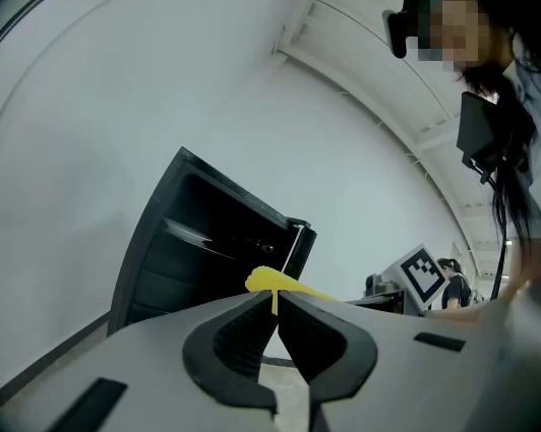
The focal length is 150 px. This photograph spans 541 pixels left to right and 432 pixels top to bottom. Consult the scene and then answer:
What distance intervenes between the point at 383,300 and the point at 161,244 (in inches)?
25.34

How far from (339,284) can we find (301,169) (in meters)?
0.984

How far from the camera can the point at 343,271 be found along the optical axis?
116.2 centimetres

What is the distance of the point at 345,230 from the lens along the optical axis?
1.190 m

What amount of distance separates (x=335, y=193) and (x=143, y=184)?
4.214 feet

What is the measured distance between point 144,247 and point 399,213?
1.990 m

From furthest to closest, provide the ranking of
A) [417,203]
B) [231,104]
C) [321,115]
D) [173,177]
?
[417,203] → [321,115] → [231,104] → [173,177]

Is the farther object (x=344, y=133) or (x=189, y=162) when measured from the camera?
(x=344, y=133)

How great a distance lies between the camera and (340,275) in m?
1.153

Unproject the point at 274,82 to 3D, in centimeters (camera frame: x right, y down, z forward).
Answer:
(2.3, -121.9, 113.6)

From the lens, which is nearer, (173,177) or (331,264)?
(173,177)

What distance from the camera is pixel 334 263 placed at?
114.8 centimetres

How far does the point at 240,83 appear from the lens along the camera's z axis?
1.046 metres

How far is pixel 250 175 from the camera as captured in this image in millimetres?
1040

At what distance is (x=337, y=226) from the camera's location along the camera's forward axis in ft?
3.849

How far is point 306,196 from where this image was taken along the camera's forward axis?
3.702ft

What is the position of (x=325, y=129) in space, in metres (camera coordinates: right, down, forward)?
(0.494, -0.780, 1.219)
